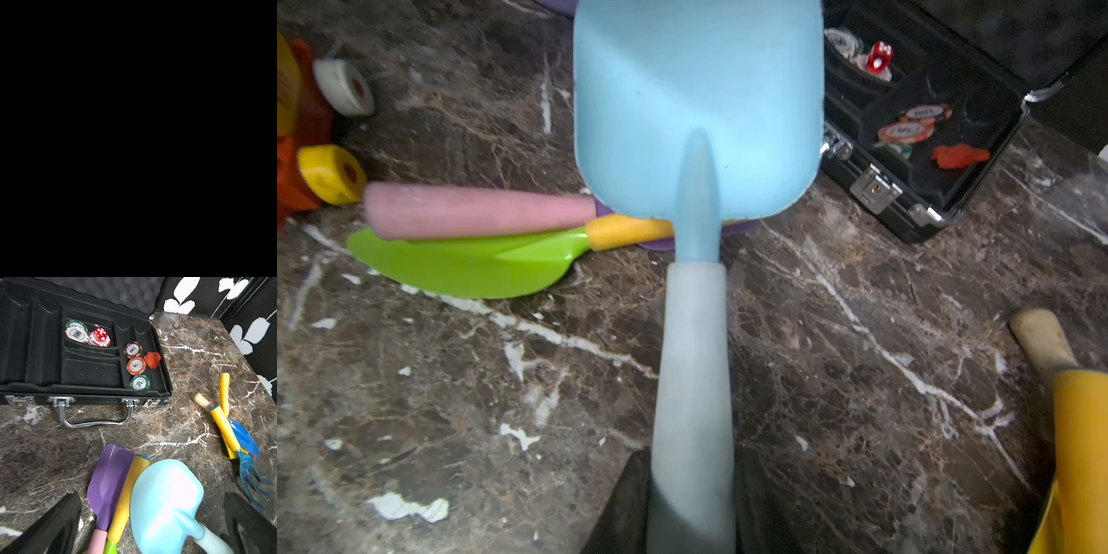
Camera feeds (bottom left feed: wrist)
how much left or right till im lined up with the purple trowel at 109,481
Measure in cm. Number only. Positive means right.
-6.1
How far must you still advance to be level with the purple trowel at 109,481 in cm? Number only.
9.4
